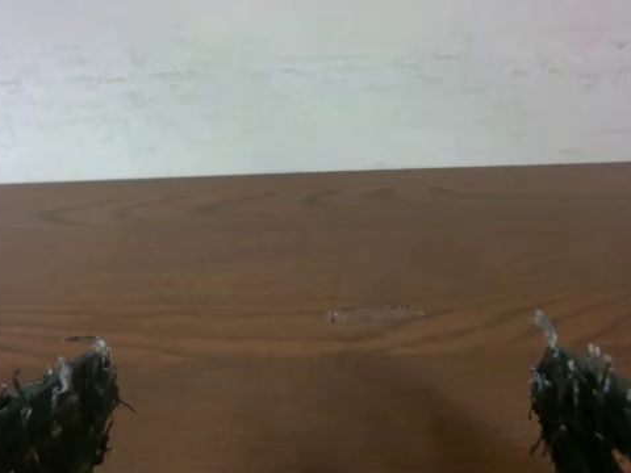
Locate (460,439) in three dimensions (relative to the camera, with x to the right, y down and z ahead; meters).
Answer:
(0.089, 0.125, 0.262)

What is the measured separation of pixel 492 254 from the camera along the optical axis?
1.415 feet

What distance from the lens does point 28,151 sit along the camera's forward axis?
593 millimetres

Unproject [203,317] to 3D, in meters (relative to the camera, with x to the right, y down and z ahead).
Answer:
(-0.095, 0.069, 0.362)

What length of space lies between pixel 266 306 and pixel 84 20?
1.405 feet

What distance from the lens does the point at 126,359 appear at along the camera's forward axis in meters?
0.323

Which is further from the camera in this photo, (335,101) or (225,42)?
(335,101)

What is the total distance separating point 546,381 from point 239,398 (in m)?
0.243

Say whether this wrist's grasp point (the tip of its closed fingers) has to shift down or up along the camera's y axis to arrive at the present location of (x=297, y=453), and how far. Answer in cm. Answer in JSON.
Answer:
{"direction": "down", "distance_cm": 9.7}

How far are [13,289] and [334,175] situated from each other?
1.317ft

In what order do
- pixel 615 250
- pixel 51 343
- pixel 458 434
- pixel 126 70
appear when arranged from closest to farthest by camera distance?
1. pixel 458 434
2. pixel 51 343
3. pixel 615 250
4. pixel 126 70

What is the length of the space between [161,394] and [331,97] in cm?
42.2

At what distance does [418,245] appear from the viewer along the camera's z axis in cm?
44.9

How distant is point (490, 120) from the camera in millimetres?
588

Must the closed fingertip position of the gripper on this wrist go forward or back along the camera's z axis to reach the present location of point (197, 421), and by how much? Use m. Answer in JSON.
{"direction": "forward", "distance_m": 0.182}

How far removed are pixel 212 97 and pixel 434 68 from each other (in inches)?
11.58

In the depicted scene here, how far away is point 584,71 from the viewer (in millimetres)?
559

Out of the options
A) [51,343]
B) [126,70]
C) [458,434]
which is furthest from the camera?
[126,70]

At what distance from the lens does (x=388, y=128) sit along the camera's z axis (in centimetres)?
59.1

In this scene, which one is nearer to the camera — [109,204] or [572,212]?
[572,212]

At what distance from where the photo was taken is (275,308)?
370 mm

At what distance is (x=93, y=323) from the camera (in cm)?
35.7

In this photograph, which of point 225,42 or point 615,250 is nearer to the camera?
point 615,250

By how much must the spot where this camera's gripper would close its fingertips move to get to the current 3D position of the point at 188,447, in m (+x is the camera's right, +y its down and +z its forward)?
(-0.077, 0.096, 0.166)

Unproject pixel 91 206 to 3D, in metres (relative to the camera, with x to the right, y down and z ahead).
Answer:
(-0.289, -0.038, 0.545)

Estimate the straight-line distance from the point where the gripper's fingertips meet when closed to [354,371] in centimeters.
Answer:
22.6

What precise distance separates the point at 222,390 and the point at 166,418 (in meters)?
0.040
